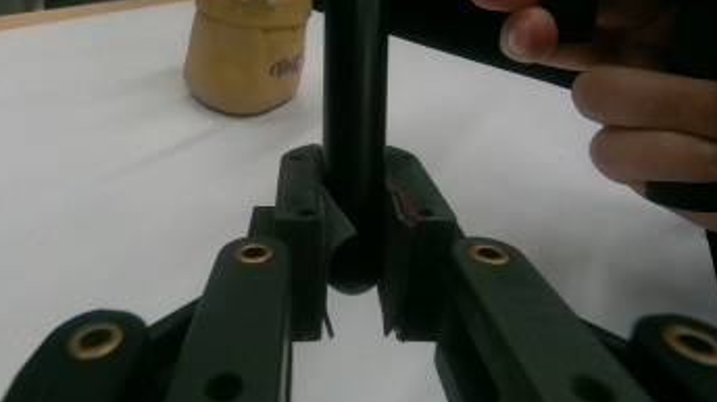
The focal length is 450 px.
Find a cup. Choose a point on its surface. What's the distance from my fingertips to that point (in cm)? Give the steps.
Where the fingertips would meet: at (340, 193), depth ≈ 11.4 cm
Cup: at (249, 53), depth ≈ 27.6 cm
Ahead = object depth - fingertip depth = 27.6 - 11.4 = 16.2 cm
Right of the fingertips ≈ -4.2 cm
Down from the fingertips ≈ -7.5 cm
Distance = √(ahead² + right² + down²) = √(16.2² + (-4.2)² + (-7.5)²) = 18.3 cm
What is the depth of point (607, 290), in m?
0.214
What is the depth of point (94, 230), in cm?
19.5
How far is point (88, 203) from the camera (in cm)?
20.9
